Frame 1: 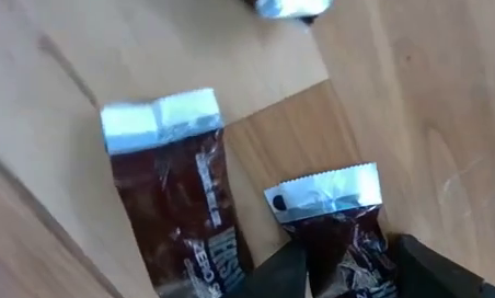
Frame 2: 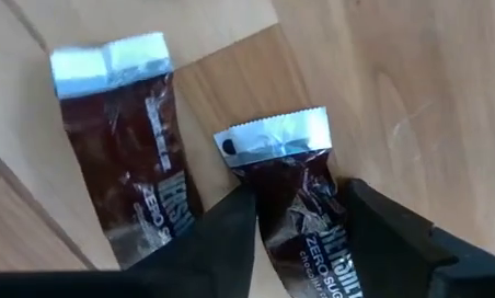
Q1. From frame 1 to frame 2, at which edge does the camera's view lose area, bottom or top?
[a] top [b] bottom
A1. a

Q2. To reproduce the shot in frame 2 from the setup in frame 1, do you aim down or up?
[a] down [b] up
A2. a

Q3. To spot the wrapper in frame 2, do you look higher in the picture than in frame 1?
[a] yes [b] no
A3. a

